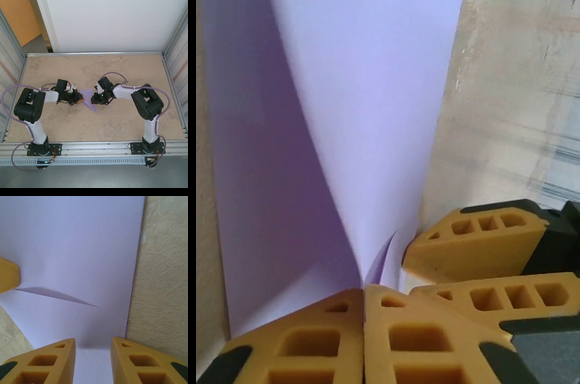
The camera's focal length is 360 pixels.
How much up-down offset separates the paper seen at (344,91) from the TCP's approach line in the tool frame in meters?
up 0.05 metres

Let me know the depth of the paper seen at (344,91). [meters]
0.09 metres

